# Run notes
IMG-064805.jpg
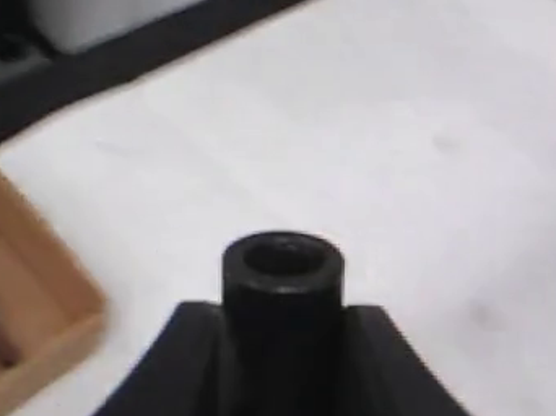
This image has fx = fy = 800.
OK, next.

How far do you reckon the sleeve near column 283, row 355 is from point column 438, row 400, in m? 0.026 m
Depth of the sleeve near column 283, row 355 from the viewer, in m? 0.110 m
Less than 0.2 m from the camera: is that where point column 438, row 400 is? Yes
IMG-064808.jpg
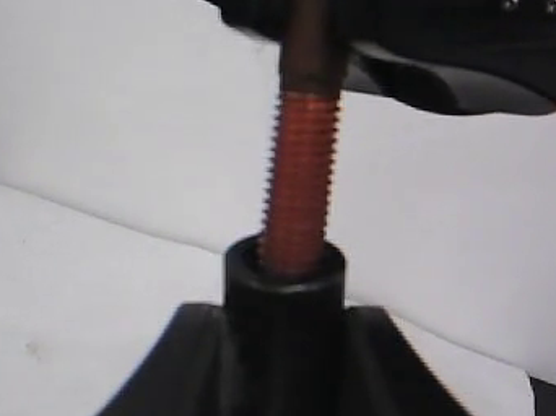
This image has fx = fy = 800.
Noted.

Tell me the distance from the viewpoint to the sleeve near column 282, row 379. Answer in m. 0.114 m
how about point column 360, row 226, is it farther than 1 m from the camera No
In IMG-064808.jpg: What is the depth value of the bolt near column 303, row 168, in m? 0.111 m
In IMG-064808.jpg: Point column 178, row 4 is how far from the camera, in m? 0.641 m
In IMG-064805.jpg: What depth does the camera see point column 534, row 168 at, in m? 0.651 m
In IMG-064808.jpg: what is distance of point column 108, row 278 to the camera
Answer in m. 0.714 m
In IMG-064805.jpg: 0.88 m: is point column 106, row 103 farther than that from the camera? No
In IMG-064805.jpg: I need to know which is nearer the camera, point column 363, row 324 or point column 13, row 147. Point column 363, row 324
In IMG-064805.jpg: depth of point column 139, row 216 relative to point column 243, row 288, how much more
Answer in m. 0.449 m
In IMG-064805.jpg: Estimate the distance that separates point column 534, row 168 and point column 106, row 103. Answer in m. 0.347 m
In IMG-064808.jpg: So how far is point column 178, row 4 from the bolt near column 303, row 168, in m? 0.560 m
